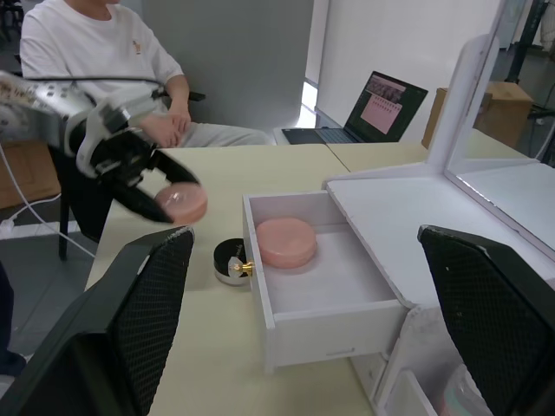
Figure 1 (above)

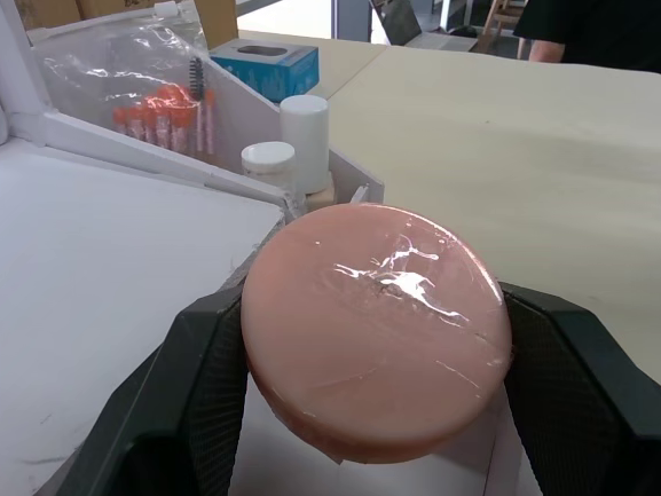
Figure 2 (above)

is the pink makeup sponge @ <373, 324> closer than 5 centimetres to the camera No
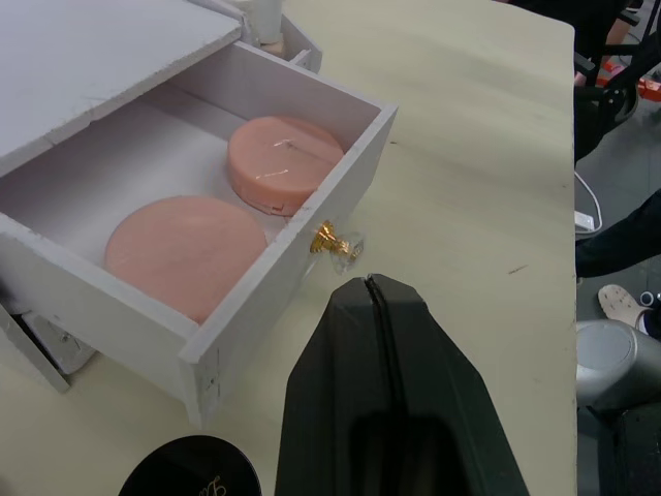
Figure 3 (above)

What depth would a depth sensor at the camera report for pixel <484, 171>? 34.8 centimetres
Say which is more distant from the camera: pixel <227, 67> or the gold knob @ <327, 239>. Pixel <227, 67>
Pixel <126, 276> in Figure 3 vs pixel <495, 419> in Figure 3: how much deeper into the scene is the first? 7.0 centimetres
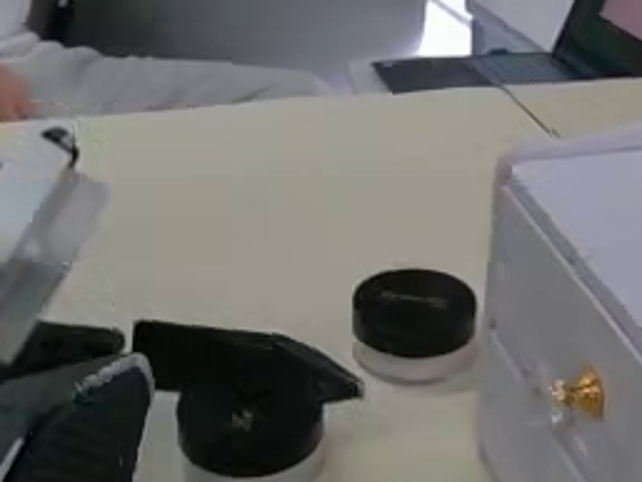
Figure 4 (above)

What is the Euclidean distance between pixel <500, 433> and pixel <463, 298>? 9.6 centimetres
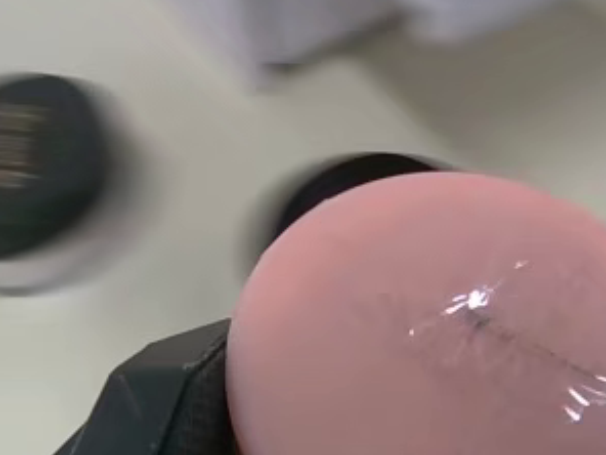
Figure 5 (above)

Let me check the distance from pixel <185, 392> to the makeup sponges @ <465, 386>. 2.8 centimetres
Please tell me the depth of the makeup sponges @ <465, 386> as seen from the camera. 8.0 centimetres
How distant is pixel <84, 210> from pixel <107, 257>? 2.1 centimetres
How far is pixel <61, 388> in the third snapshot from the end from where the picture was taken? 18.1 centimetres
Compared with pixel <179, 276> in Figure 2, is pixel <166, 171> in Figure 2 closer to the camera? No
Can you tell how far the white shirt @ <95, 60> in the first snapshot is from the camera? 98.2 centimetres
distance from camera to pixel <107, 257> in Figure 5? 21.3 centimetres
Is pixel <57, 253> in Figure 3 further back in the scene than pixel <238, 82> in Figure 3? No
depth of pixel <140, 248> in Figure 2 13.3 centimetres
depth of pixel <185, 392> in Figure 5 7.4 centimetres
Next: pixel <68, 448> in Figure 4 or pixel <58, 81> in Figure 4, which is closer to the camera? Pixel <68, 448> in Figure 4
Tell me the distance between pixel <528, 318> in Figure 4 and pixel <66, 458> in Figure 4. 22.3 centimetres
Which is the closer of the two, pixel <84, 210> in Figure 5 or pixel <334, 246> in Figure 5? Pixel <334, 246> in Figure 5
